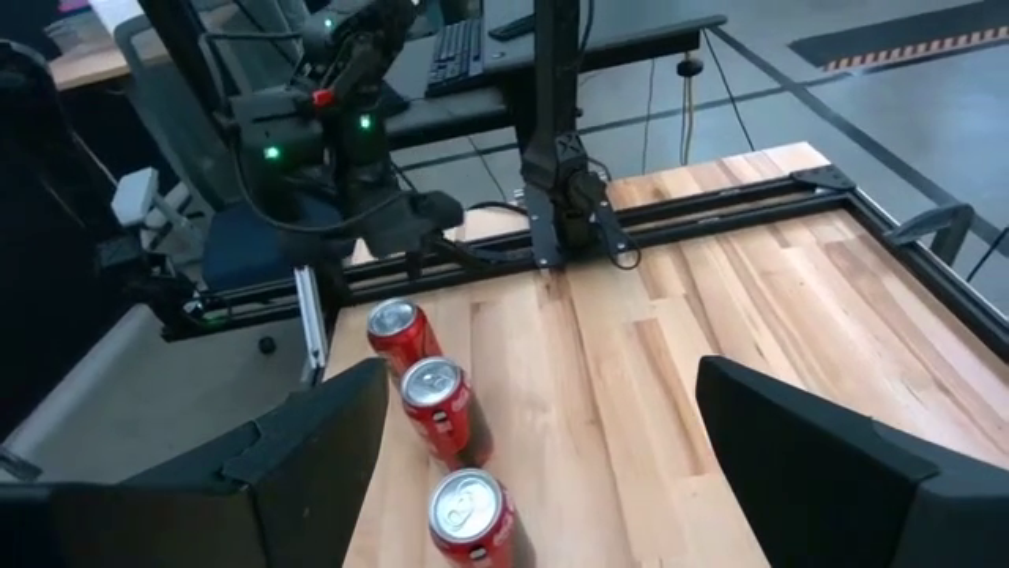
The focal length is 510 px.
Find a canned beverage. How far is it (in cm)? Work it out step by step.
Pixel: (478, 530)
Edge pixels: (429, 518), (519, 518)
Size in pixels = 519 - 429 = 90 px
Actual size ≈ 6.5 cm
Depth = focal length × actual size / size in pixels = 510 × 6.5 / 90 = 36.8 cm
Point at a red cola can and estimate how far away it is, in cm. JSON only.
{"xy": [401, 333], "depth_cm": 51.8}
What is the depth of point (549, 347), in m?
0.620
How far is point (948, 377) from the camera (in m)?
0.488
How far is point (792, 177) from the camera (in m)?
0.734
